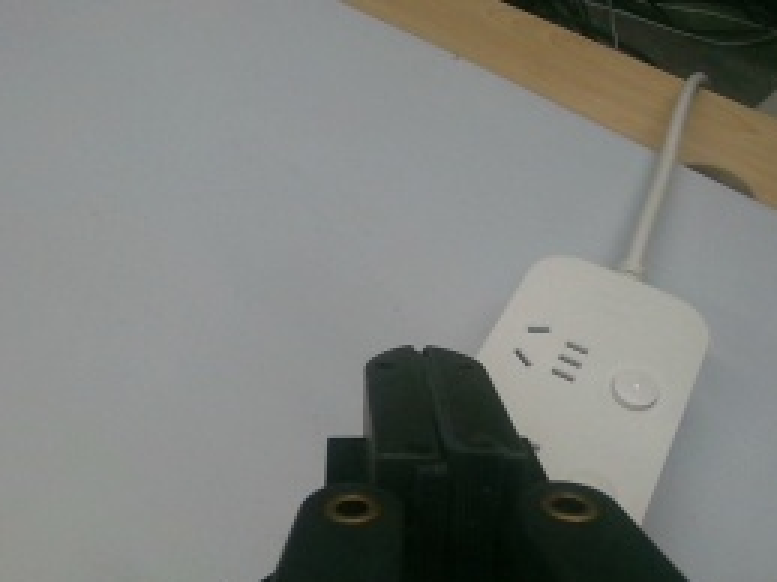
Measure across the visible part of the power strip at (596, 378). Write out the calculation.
Physical span ≈ 6.4 cm
Edges: (495, 328), (680, 421)
Apparent span = √((680 - 495)² + (421 - 328)²) = 207 px
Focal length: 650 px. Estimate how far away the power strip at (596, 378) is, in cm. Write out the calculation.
Distance = focal length × physical span / apparent span = 650 × 6.4 / 207 = 20.1 cm
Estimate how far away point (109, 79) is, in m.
0.360
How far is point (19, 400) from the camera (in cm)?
24.8
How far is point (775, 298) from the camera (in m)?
0.266
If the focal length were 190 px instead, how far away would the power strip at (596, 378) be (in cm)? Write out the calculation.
Distance = focal length × physical span / apparent span = 190 × 6.4 / 207 = 5.9 cm
